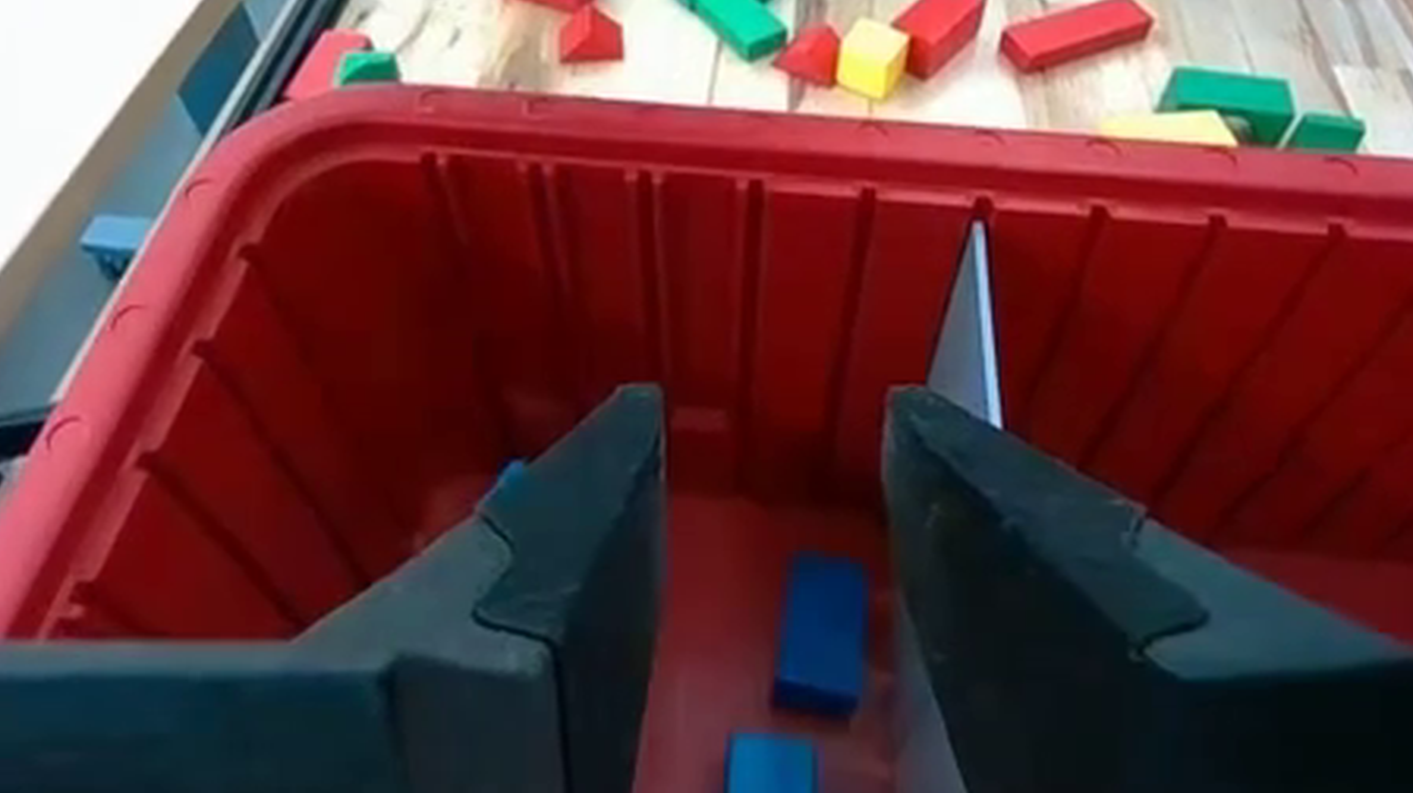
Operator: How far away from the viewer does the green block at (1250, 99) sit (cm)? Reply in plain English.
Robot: In camera coordinates, the green block at (1250, 99) has a depth of 54.8 centimetres.
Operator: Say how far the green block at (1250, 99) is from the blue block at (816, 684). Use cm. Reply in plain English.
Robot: From the green block at (1250, 99) to the blue block at (816, 684) it is 40.1 centimetres.
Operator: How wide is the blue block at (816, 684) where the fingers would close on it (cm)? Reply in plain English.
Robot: Side to side, the width of the blue block at (816, 684) is about 3.0 centimetres.
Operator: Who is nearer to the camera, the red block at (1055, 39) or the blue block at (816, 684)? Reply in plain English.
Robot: Of the blue block at (816, 684) and the red block at (1055, 39), the one nearer the lens is the blue block.
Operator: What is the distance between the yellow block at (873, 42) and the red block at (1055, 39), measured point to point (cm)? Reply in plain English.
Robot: In the real scene, the yellow block at (873, 42) and the red block at (1055, 39) are separated by 11.5 centimetres, point to point.
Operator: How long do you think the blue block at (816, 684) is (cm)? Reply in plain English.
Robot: Measured end to end, the blue block at (816, 684) is approximately 5.5 centimetres.
